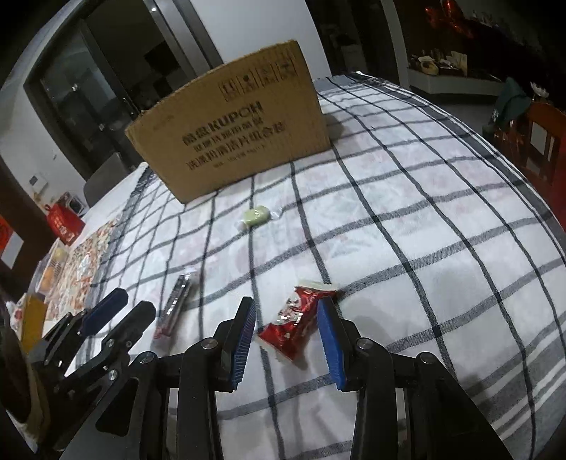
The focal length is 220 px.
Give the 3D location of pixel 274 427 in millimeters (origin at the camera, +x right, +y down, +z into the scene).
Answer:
(-8, 126, 110)

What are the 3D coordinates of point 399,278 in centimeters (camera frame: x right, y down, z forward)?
(8.4, 2.6, 14.5)

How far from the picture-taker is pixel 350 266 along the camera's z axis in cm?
16.5

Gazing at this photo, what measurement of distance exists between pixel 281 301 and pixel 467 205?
195 millimetres

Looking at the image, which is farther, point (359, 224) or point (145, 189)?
point (145, 189)

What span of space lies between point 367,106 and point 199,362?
424mm

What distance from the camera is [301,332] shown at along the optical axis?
138 millimetres

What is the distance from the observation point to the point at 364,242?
0.173 m

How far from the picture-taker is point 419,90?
1552mm

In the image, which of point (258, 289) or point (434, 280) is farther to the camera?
point (258, 289)

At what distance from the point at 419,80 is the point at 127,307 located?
8.474 ft

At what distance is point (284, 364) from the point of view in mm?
138

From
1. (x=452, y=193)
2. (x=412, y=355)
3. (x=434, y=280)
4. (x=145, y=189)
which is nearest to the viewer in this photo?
(x=412, y=355)

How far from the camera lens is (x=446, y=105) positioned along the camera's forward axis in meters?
1.472

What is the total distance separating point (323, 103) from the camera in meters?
0.377

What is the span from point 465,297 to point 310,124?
23.8 cm

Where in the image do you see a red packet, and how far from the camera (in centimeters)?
[295, 320], 13.5 centimeters

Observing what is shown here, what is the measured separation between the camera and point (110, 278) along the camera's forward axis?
0.937ft

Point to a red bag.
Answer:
(65,223)
